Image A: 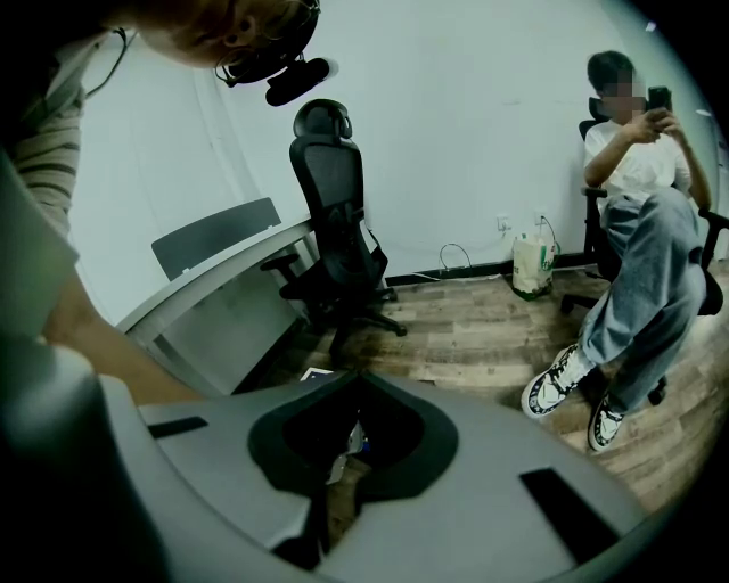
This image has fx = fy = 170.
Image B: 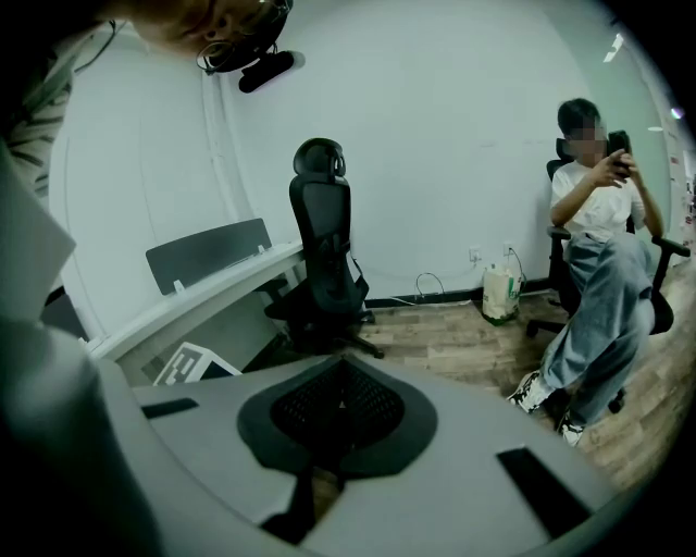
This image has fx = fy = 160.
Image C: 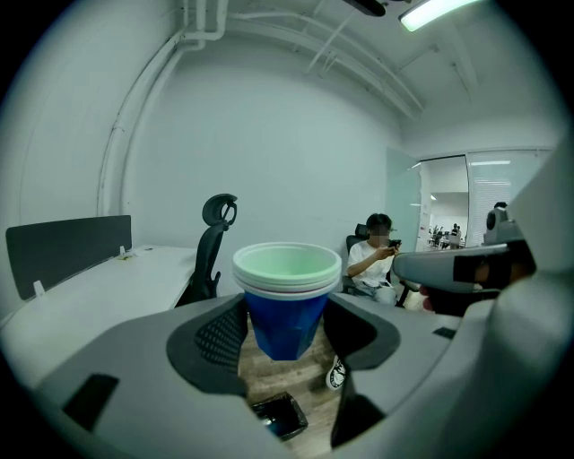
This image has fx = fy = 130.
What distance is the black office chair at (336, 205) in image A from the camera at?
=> ~70.2 cm
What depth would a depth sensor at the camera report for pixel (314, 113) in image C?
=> ~122.1 cm
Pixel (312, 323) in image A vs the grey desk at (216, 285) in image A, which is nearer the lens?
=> The grey desk at (216, 285) in image A
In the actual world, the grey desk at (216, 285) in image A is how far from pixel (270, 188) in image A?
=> ~109.7 cm
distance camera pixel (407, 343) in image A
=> ~88.1 cm
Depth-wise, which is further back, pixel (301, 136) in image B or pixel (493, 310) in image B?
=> Pixel (301, 136) in image B
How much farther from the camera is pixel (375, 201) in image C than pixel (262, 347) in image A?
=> 62.4 cm
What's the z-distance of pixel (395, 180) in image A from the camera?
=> ~93.9 cm
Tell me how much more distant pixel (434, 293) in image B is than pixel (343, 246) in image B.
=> ~40.8 cm
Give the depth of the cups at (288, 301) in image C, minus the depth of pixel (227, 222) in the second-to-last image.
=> -93.7 cm
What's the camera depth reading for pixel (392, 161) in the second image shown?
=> ~89.9 cm
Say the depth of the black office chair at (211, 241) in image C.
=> ~50.8 cm
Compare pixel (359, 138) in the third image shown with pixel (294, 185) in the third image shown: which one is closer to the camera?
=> Pixel (294, 185) in the third image shown
